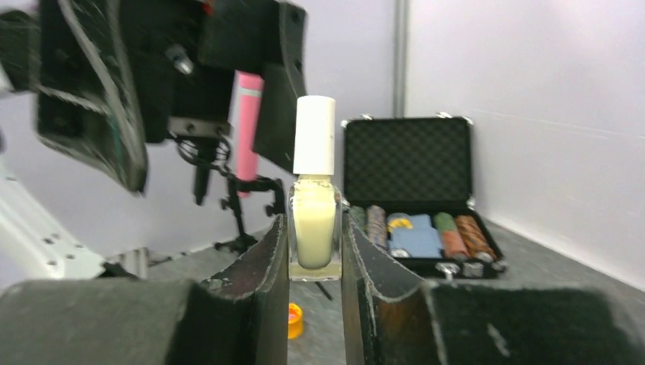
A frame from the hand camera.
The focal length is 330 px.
closer: pixel x=354, y=181 or pixel x=34, y=265 ... pixel x=34, y=265
lens-to-pixel x=423, y=188 distance (millimetres) ... 774
foreground pick, pixel x=459, y=230 vs pixel x=211, y=39 ... pixel x=211, y=39
distance from camera to pixel x=475, y=147 (millimetres) ... 773
camera depth of pixel x=100, y=59 (millimetres) ... 126
